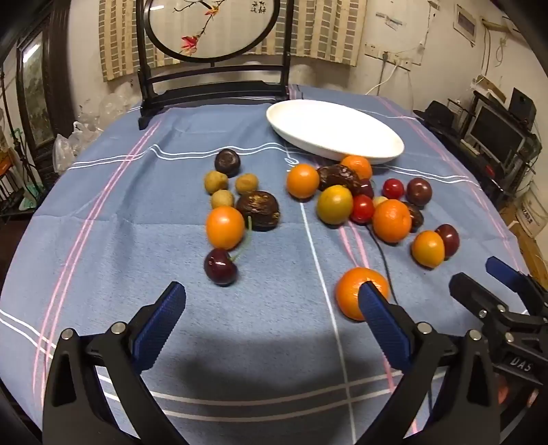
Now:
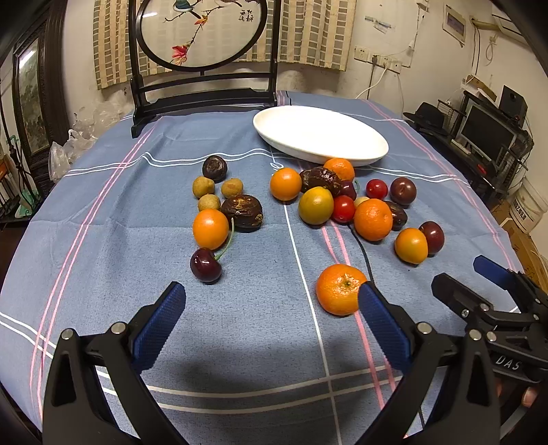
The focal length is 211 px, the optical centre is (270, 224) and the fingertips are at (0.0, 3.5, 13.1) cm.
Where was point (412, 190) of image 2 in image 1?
[428, 191]
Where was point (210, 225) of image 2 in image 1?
[225, 223]
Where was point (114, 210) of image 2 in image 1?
[120, 205]
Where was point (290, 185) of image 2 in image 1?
[308, 182]
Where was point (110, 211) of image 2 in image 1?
[116, 207]
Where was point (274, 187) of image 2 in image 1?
[291, 184]
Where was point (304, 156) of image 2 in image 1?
[320, 152]
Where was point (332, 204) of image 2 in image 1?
[351, 204]
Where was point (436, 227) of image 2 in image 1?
[452, 230]
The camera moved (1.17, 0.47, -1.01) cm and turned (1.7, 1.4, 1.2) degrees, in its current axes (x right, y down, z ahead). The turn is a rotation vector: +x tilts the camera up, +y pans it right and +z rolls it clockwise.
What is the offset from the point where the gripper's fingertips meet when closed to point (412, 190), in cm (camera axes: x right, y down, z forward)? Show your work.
In image 1: (428, 191)
Lens distortion: too large to triangulate
Depth ≈ 24.1 cm
Right of the camera ≈ 19.7 cm
Down from the camera ≈ -4.7 cm
Offset = (right, down, depth) - fingertips = (19.7, -4.7, 24.1) - (0.0, 3.5, 13.1) = (19.7, -8.2, 11.0) cm
Between the fingers? no
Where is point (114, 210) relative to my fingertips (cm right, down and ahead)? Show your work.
In image 1: (120, 205)
Lens distortion: too large to triangulate
Depth ≈ 20.3 cm
Right of the camera ≈ -18.9 cm
Down from the camera ≈ -1.7 cm
Offset = (right, down, depth) - fingertips = (-18.9, -1.7, 20.3) - (0.0, 3.5, 13.1) = (-18.9, -5.2, 7.2) cm
Between the fingers? no
